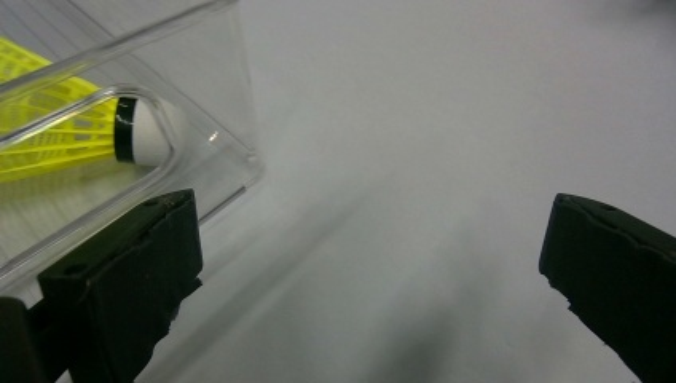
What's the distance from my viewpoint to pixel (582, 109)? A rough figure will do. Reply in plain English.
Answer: Maybe 19 cm.
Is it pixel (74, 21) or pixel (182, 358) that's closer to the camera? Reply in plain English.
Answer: Pixel (182, 358).
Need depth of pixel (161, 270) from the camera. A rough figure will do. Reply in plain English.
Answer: It's 7 cm away.
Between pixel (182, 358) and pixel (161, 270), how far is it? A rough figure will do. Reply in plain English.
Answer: I'd say 6 cm.
